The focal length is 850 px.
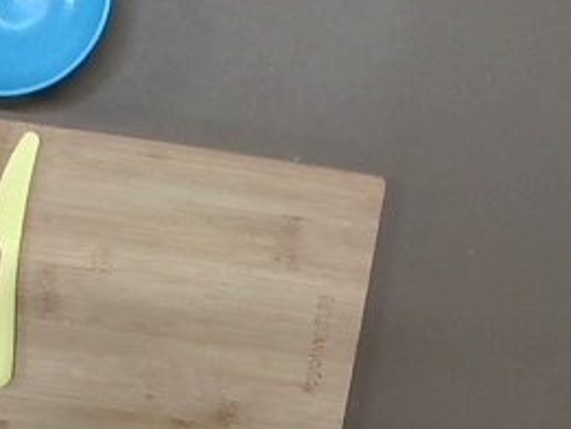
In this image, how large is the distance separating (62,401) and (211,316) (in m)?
0.119

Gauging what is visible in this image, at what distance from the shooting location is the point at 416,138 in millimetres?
586

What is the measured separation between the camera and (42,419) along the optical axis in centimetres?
56.9

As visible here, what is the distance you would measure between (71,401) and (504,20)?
0.389m

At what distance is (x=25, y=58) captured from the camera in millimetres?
534

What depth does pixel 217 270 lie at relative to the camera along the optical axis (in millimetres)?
569

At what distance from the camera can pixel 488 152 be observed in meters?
0.592

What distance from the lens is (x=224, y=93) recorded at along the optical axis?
0.570 metres

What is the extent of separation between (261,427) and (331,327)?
3.36 inches

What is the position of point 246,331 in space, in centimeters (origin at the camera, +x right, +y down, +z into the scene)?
(-2.8, 8.0, 57.5)

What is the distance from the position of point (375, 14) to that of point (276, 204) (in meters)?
0.142

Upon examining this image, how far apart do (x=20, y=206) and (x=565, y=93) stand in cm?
37.3

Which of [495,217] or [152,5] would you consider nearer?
[152,5]

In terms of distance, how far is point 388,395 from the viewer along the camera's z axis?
0.603 metres

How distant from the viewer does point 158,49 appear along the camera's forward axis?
22.13 inches

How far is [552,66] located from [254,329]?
0.266 m

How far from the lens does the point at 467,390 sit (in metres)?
0.608

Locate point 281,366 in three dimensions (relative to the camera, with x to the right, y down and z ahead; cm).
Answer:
(-0.4, 10.4, 58.0)

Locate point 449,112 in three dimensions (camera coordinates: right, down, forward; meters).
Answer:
(0.109, -0.068, 0.587)

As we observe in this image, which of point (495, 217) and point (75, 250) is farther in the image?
point (495, 217)
